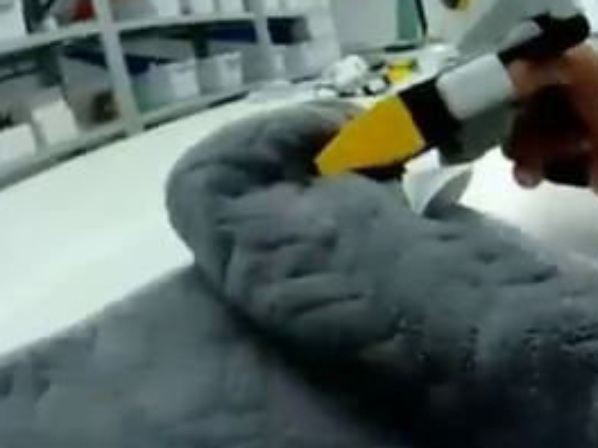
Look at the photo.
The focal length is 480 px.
Question: What depth does the camera see pixel (180, 403) at?
a. 4.5 inches
b. 9.9 inches
c. 6.7 inches
d. 3.0 inches
Answer: c.

Question: For this image, determine the depth of pixel (313, 39).
a. 287.3 inches
b. 454.6 inches
c. 181.6 inches
Answer: c.

Question: Give me the range from the camera to pixel (245, 329).
a. 8.1 inches
b. 15.2 inches
Answer: a.

Question: what's the real distance pixel (556, 216) to pixel (313, 39)
a. 184.4 inches
b. 103.2 inches
Answer: a.

